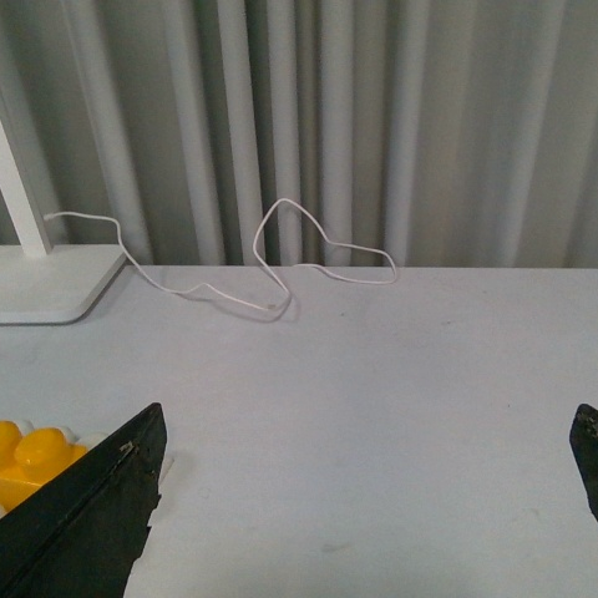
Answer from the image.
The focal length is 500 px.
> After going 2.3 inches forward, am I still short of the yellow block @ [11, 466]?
yes
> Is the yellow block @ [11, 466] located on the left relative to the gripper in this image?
yes
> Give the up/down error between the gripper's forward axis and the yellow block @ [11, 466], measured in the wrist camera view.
down by 6.1 inches
